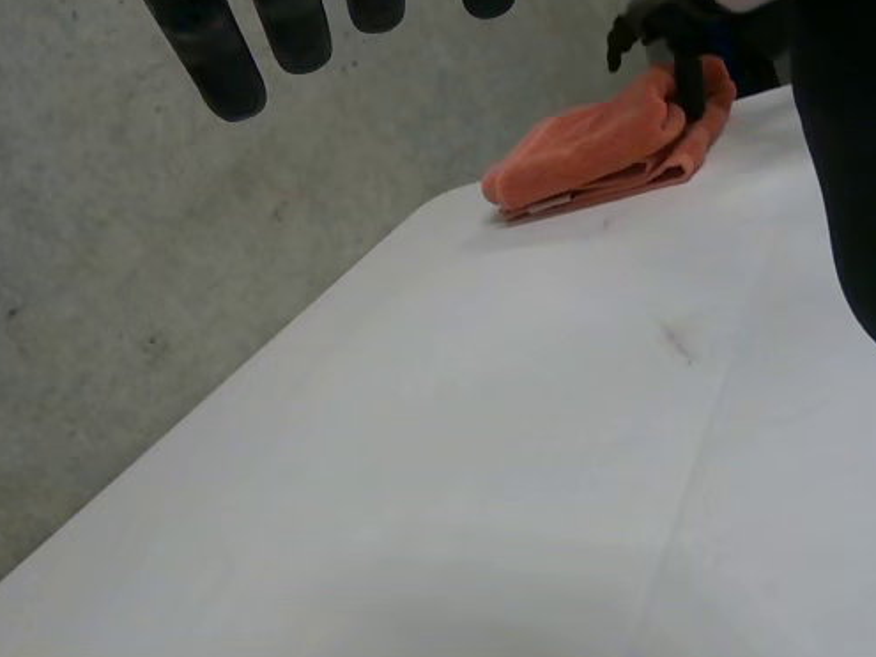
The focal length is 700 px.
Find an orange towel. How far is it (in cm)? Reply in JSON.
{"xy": [620, 147], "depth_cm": 59.0}
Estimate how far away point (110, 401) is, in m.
0.629
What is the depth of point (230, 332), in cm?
73.2
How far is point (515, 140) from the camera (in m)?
1.192
